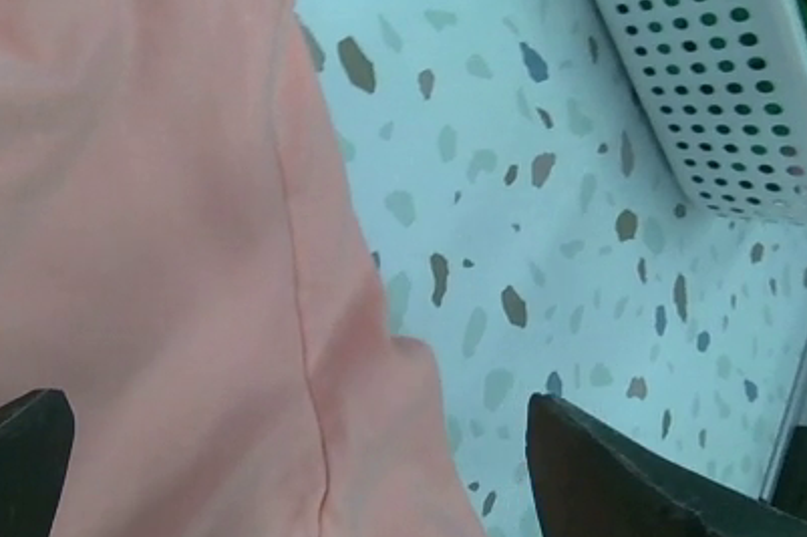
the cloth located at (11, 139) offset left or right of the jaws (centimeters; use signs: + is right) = -7
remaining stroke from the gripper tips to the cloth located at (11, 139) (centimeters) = 7
